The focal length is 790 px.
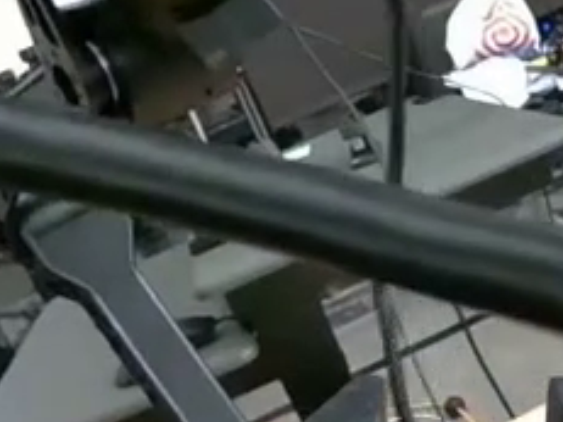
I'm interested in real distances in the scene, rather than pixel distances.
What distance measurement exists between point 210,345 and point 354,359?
6.231 feet

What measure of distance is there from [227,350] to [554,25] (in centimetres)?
256.3

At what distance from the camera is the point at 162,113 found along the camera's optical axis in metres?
0.341

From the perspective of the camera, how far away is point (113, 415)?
84.6 cm

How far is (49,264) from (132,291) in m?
0.055

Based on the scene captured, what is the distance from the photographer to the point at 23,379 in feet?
3.475

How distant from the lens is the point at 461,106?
1162 millimetres

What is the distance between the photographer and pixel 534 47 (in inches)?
110.77

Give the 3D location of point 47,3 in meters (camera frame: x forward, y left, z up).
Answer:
(0.316, 0.085, 0.076)

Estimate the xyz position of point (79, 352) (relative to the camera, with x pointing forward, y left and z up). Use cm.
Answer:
(107.0, 26.0, -18.7)

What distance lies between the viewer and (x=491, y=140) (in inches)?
36.43

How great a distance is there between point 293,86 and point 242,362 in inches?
98.09

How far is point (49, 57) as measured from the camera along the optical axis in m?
0.349

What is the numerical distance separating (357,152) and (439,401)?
4.718 feet

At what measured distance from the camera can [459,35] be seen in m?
2.934

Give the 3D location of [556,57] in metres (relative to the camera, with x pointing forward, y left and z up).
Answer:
(2.355, -0.845, 0.471)

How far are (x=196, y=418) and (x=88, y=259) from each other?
128 millimetres

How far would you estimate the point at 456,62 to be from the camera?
290.6 centimetres
